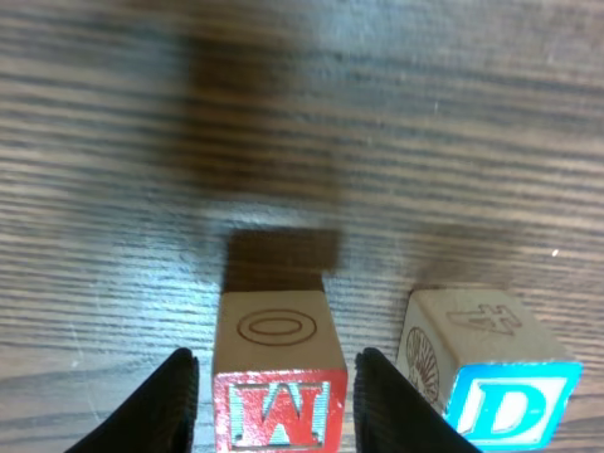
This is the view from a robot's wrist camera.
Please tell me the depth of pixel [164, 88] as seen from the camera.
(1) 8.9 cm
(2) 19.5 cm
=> 1
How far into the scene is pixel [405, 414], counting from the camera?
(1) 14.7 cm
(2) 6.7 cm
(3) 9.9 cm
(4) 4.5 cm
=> 2
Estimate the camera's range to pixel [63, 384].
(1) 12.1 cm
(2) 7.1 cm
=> 1
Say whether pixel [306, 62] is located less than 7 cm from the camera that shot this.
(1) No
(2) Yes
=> 1
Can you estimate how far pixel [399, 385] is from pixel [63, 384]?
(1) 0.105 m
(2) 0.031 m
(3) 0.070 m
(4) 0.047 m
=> 1
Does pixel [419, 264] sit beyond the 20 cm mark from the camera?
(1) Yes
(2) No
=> 2
